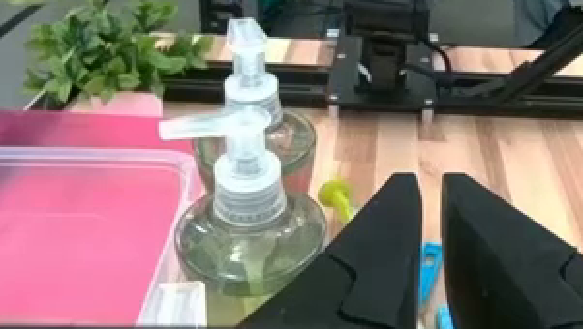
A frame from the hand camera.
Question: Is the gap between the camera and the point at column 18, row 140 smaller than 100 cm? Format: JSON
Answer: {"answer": true}

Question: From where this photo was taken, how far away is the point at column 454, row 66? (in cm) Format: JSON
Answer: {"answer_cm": 74.2}

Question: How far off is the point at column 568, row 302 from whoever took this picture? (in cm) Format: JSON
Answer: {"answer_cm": 6.1}

